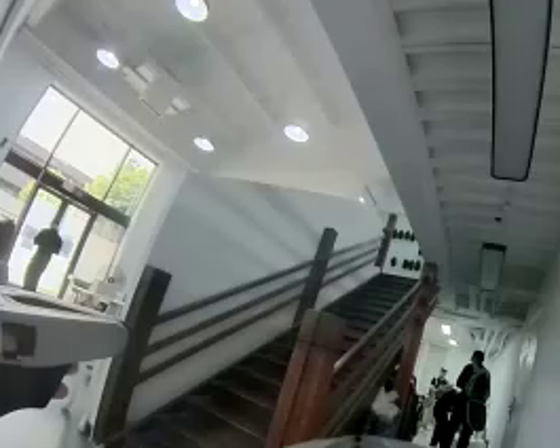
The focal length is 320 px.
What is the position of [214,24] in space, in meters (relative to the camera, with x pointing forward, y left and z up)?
(3.982, 0.907, 2.539)

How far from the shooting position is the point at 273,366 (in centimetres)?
283.5

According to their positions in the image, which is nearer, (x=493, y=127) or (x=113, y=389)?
(x=493, y=127)

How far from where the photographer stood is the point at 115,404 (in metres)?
1.979

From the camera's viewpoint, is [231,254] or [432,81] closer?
[432,81]

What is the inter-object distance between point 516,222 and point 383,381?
74.51 inches

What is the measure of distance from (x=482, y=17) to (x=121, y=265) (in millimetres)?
5819

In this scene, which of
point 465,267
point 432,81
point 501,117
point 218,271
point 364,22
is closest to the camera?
point 501,117

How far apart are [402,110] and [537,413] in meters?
2.461

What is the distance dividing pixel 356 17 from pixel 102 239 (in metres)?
5.948

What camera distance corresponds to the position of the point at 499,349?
3630 millimetres

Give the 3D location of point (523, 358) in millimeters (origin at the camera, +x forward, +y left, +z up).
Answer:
(3048, -3047, -1643)

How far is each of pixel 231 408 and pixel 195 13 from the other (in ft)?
14.482

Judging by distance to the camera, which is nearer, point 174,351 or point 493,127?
point 493,127

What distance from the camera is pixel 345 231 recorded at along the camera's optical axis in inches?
184.85

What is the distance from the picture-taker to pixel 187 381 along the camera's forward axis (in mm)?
2481

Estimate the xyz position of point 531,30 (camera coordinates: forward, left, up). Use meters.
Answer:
(0.800, -0.769, 0.689)

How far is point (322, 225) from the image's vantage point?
164.08 inches

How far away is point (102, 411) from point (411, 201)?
277.8 centimetres

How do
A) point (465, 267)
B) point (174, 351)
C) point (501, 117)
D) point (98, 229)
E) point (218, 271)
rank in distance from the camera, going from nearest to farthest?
1. point (501, 117)
2. point (174, 351)
3. point (218, 271)
4. point (465, 267)
5. point (98, 229)

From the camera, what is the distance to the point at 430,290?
10.478ft

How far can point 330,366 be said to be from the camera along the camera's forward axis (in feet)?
4.327

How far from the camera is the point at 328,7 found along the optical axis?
1.283m
